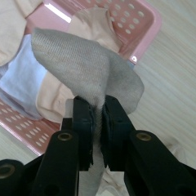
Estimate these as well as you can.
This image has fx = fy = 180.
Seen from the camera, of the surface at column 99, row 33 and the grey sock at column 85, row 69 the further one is the surface at column 99, row 33.
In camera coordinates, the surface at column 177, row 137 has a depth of thirty centimetres.
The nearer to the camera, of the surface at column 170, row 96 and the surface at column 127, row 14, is the surface at column 127, row 14.
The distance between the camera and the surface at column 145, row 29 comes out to twenty-two centimetres.
